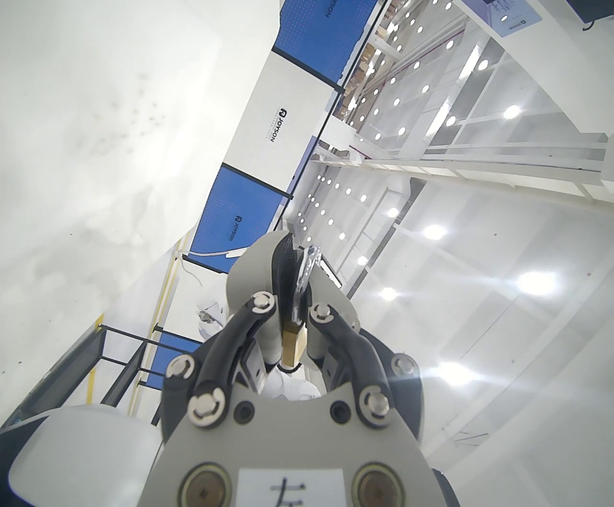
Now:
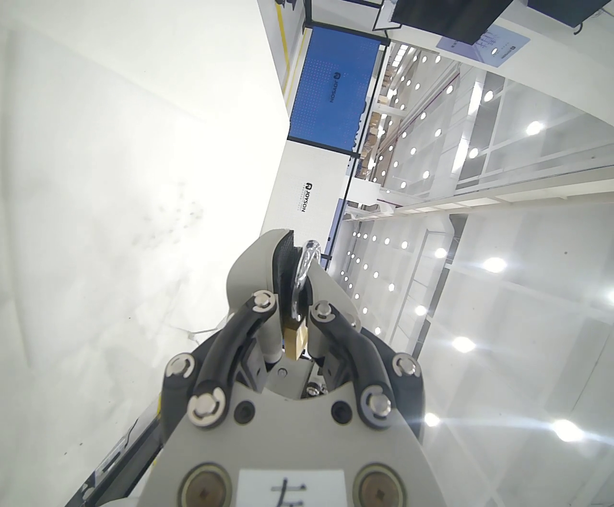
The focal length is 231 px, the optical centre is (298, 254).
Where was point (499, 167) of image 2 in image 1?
[468, 142]
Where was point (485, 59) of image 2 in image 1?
[493, 23]
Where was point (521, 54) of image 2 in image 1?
[528, 32]
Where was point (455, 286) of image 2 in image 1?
[397, 245]
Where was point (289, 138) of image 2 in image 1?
[273, 49]
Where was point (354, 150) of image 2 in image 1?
[339, 82]
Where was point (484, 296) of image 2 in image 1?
[417, 257]
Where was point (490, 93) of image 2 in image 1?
[485, 62]
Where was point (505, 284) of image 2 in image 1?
[437, 251]
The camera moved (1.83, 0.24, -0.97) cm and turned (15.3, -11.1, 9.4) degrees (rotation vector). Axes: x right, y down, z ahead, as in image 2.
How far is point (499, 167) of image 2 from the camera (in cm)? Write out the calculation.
In image 1: (468, 142)
Lens distortion: too large to triangulate
Depth by eye: about 368.2 cm
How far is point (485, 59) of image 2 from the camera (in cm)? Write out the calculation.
In image 1: (493, 23)
Lens distortion: too large to triangulate
Depth by eye: about 238.3 cm
